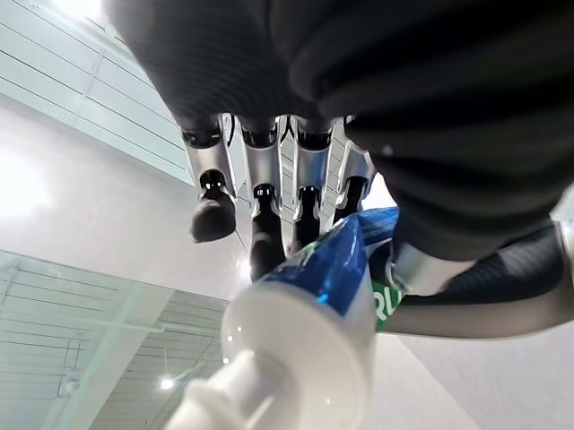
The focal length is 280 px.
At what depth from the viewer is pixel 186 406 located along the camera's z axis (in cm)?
6.7

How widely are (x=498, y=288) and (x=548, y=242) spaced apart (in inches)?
1.26

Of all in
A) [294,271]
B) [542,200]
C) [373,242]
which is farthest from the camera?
[373,242]

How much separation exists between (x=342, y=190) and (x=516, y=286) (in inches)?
3.79

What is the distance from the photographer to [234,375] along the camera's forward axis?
6.9cm

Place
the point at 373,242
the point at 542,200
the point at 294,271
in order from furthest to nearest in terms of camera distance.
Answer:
the point at 373,242 → the point at 294,271 → the point at 542,200

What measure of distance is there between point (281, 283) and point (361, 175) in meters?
0.098

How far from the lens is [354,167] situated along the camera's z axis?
15.1 cm

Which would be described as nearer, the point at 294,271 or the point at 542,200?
the point at 542,200

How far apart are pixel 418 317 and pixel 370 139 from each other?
0.118m

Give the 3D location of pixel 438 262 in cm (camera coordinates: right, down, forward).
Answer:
(4.2, 0.8, 8.0)

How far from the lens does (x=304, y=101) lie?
0.250ft

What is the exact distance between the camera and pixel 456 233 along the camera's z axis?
0.212 ft

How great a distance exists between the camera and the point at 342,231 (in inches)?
4.11

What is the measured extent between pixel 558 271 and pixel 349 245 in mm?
113

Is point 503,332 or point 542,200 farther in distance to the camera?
point 503,332

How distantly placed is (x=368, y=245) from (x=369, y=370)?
0.049 metres

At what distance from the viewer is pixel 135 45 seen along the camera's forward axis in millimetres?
69

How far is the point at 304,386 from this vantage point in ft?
0.224

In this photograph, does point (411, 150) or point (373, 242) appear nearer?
point (411, 150)

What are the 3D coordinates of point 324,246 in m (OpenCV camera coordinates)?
(0.011, 0.004, 0.094)

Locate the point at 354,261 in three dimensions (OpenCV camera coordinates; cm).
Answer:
(2.0, 0.9, 9.1)

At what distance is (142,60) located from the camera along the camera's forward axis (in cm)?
7.4
